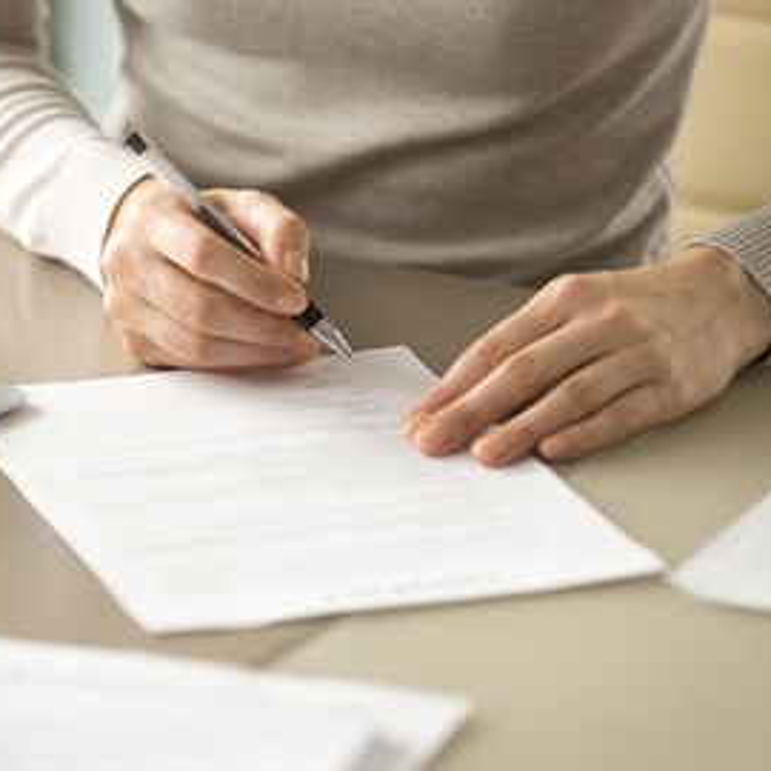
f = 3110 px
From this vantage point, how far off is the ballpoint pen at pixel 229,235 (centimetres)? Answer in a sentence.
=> In this image, the depth of the ballpoint pen at pixel 229,235 is roughly 146 cm.
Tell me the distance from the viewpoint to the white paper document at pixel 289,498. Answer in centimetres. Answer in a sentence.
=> From the viewpoint of this photo, the white paper document at pixel 289,498 is 129 cm away.
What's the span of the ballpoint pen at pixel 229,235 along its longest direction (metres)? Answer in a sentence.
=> The overall length of the ballpoint pen at pixel 229,235 works out to 0.14 m.
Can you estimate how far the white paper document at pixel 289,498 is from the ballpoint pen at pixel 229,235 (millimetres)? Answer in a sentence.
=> In the real scene, the ballpoint pen at pixel 229,235 and the white paper document at pixel 289,498 are separated by 213 mm, point to point.
